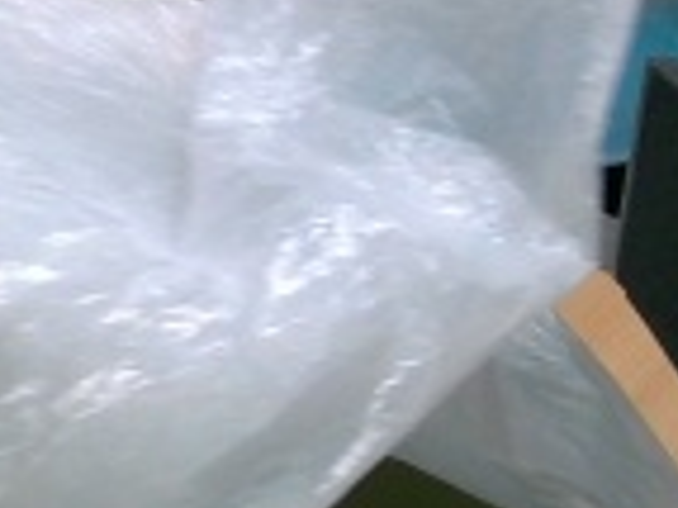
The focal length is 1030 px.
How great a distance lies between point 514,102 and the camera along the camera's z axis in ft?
0.501

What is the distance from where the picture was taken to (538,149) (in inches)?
5.88

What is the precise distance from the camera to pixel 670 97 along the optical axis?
0.103 m

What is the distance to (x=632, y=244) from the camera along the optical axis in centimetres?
11.4

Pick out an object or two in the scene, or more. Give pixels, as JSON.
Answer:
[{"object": "bag", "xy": [305, 178]}]

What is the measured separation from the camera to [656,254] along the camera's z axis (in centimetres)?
10.8

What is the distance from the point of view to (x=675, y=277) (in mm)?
105

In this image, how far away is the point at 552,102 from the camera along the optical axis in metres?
0.150

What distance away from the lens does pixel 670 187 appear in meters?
0.104
